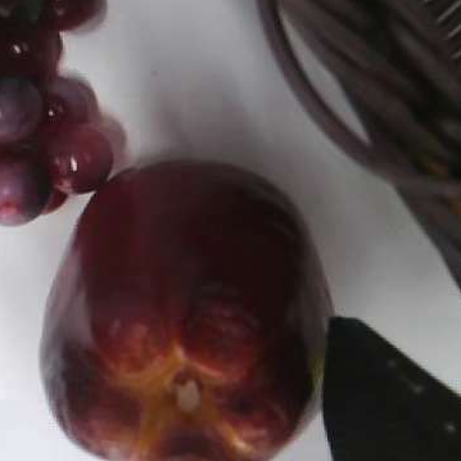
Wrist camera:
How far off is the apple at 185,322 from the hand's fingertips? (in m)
0.017
